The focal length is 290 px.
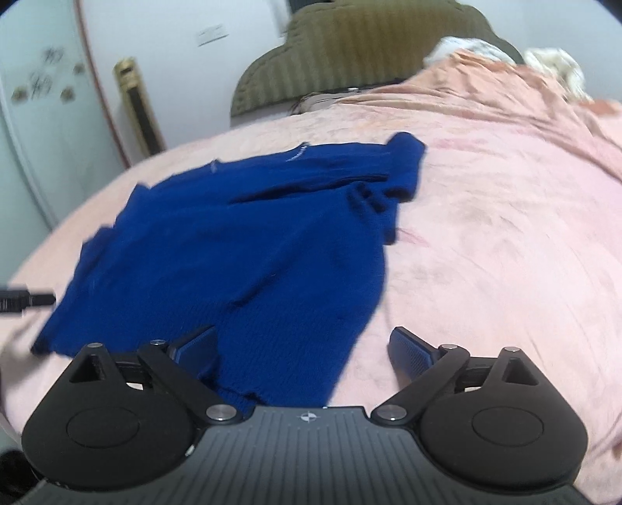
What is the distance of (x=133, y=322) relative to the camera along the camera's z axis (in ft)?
0.623

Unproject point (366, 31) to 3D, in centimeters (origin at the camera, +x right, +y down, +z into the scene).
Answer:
(32.5, -127.1, 121.6)

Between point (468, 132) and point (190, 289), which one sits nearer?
point (190, 289)

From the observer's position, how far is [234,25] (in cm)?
116.1

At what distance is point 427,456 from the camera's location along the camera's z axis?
0.140 ft

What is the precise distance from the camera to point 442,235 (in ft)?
0.676

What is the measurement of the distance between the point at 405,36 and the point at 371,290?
1.767 meters

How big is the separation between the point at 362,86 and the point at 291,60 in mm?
425

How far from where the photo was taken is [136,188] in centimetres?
46.0

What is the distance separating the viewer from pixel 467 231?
0.660 ft

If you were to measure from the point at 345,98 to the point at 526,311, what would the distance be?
801 mm

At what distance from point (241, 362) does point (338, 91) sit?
5.345 ft

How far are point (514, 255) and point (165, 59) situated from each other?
180.0 cm

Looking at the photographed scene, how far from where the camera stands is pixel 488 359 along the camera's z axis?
0.082 meters

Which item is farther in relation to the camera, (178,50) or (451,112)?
(178,50)

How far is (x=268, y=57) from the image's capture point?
1276 millimetres

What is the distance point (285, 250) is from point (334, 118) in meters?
0.550

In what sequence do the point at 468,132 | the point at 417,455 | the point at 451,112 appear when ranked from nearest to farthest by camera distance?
1. the point at 417,455
2. the point at 468,132
3. the point at 451,112

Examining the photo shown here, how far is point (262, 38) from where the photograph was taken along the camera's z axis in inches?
48.49

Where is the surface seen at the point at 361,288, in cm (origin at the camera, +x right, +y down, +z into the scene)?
(3.3, 1.8, 17.8)

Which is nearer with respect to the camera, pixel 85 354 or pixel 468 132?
pixel 85 354

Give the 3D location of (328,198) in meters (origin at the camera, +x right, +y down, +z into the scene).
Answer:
(0.018, -0.054, 0.251)

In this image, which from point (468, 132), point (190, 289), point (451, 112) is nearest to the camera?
point (190, 289)
